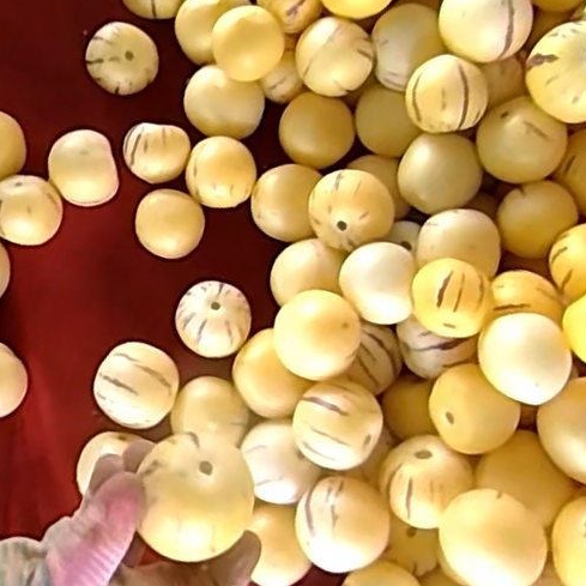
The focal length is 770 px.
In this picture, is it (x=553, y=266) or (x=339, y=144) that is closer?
(x=553, y=266)

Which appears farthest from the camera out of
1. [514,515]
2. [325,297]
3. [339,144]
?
[339,144]

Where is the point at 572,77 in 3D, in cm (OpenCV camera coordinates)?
(14.9, -11.7, 42.2)

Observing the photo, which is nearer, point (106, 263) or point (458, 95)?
point (458, 95)

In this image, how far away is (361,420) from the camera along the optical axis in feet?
1.469

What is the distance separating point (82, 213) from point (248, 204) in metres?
0.116

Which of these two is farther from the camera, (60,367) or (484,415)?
(60,367)

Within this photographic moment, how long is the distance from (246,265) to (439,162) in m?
0.142

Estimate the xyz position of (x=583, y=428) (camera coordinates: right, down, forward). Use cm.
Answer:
(14.9, 6.9, 42.3)

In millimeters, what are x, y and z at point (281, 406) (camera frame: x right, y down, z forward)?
(-8, 69, 480)

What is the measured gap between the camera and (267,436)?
0.473m

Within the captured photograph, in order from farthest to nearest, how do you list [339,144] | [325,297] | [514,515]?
[339,144], [325,297], [514,515]

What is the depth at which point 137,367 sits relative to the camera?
0.473 meters

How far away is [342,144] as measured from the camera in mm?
514

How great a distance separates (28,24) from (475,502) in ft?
1.466

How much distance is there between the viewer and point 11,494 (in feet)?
1.636

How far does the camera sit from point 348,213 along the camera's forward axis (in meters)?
0.471

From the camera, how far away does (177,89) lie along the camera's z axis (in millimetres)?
542

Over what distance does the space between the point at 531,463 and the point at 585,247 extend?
0.127 meters

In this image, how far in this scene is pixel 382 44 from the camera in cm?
48.6

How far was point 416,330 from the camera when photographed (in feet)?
1.541

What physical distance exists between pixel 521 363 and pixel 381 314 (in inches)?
3.36

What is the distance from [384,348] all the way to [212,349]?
10.7cm
